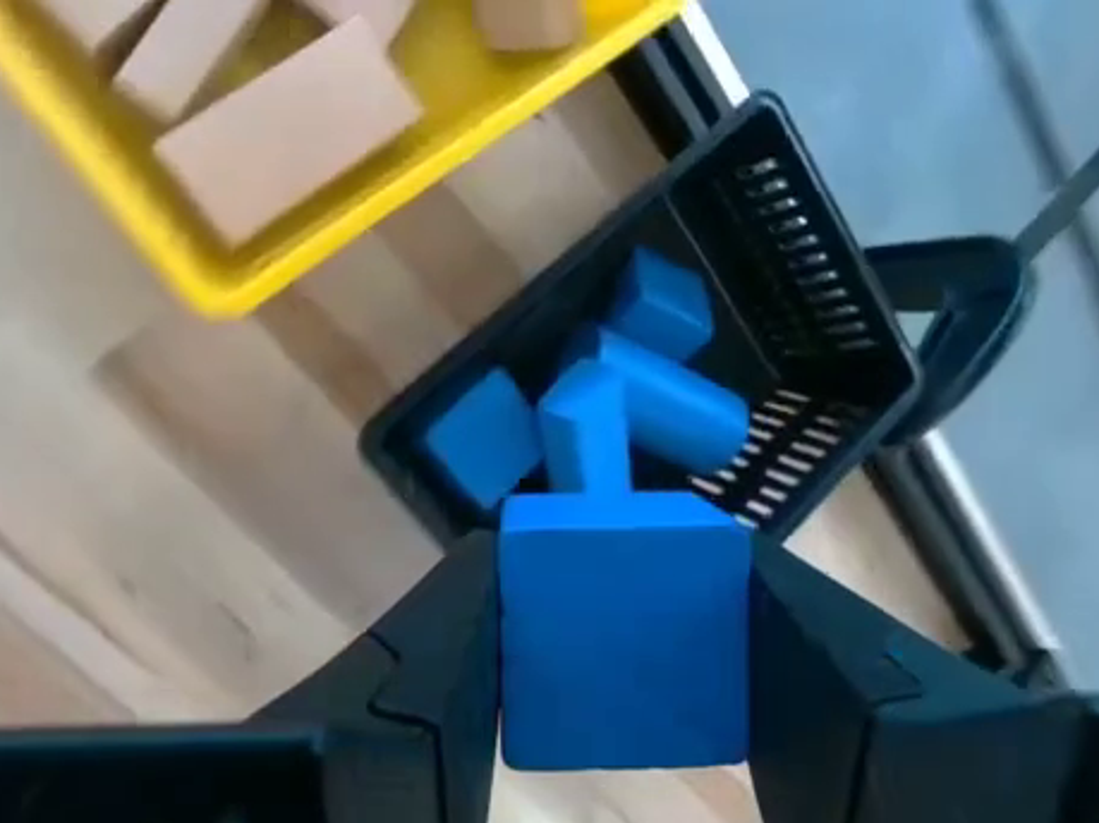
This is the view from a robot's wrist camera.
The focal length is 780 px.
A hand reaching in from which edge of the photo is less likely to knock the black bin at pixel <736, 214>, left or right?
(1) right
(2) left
(2) left

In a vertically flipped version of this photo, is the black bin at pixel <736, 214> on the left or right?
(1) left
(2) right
(2) right

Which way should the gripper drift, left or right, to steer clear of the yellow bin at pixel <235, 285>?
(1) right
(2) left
(1) right

